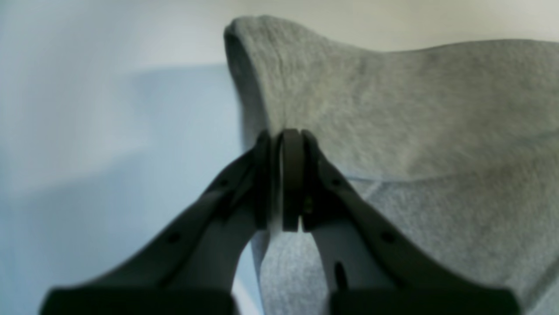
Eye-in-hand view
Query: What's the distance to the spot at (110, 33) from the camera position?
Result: about 17.9 cm
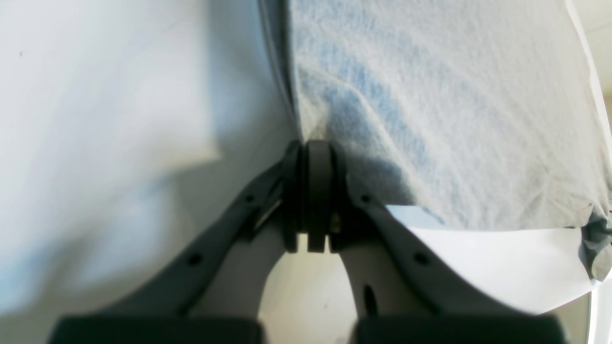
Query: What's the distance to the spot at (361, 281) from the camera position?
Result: about 8.4 cm
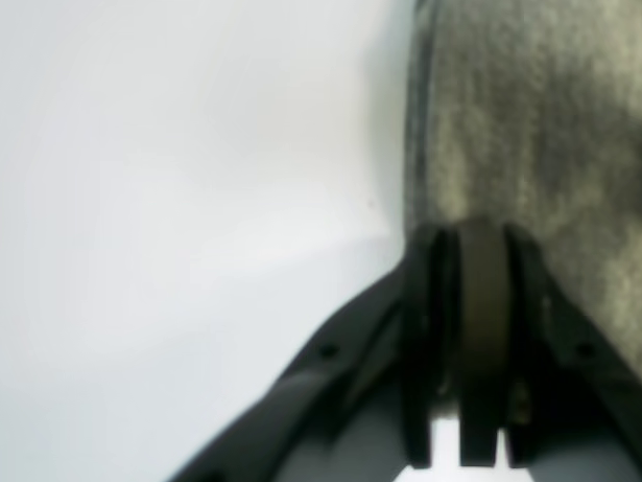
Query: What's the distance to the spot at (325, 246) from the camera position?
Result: about 11.6 cm
